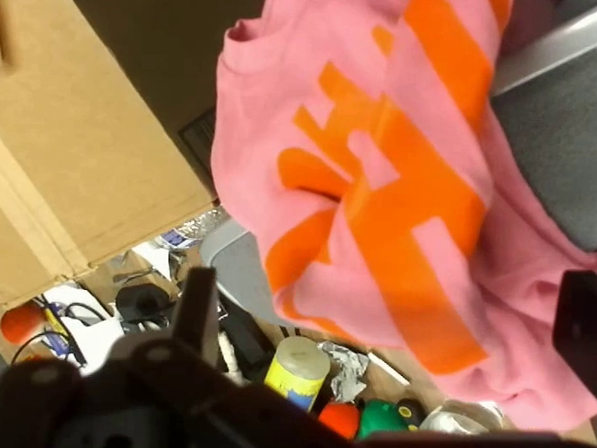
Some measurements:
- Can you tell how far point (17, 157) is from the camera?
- About 439 mm.
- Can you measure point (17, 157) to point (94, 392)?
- My estimate is 374 mm.
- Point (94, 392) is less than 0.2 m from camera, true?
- yes
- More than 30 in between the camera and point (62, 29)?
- no
